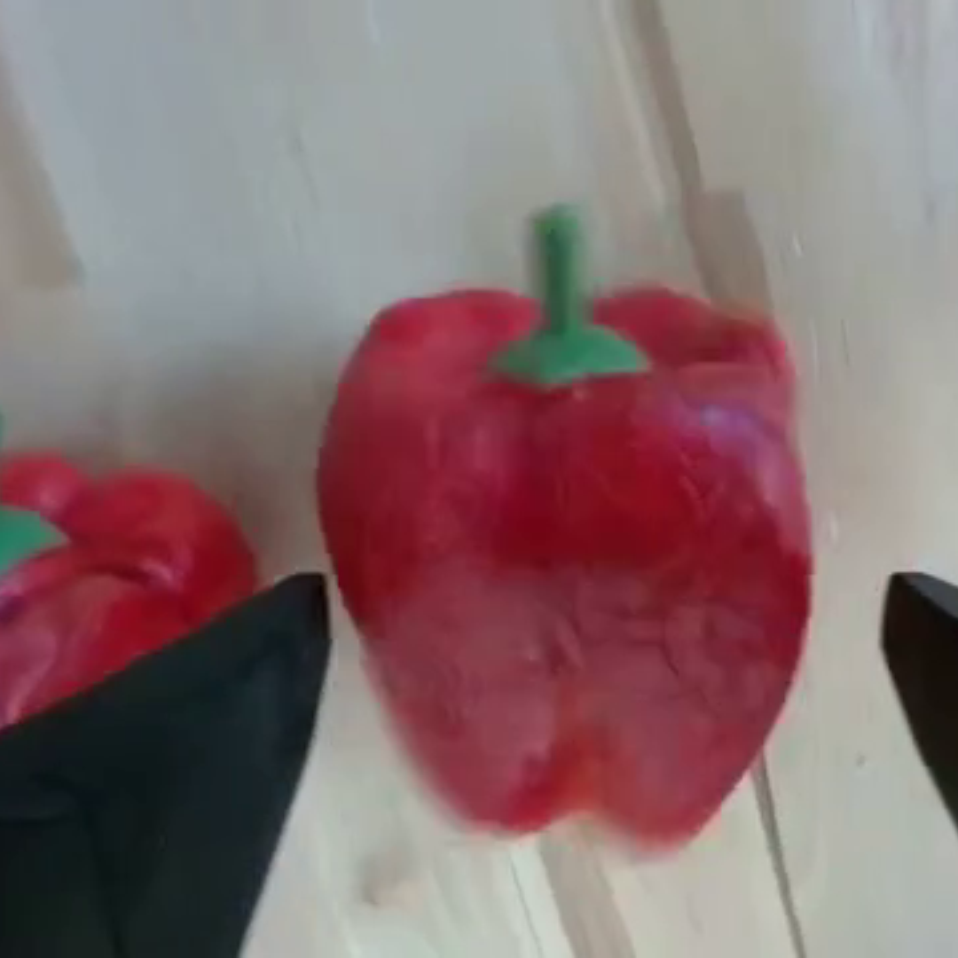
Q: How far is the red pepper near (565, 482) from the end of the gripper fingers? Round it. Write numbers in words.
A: three centimetres
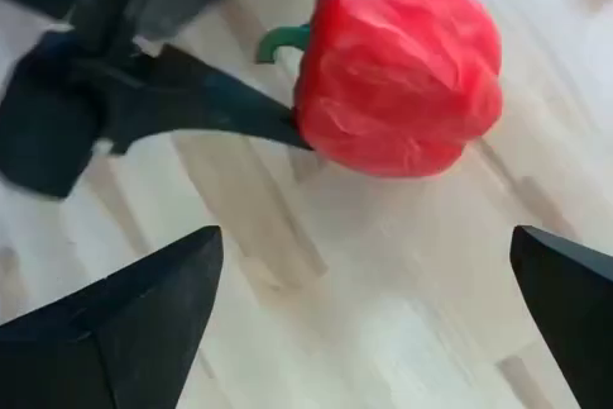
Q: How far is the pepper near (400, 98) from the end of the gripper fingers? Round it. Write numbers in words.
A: five centimetres
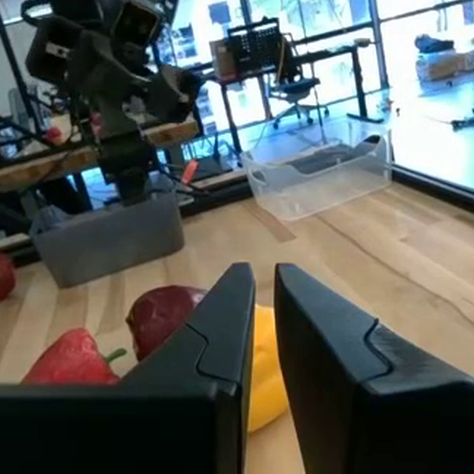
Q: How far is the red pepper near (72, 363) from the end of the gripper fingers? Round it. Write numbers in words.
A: twenty-eight centimetres
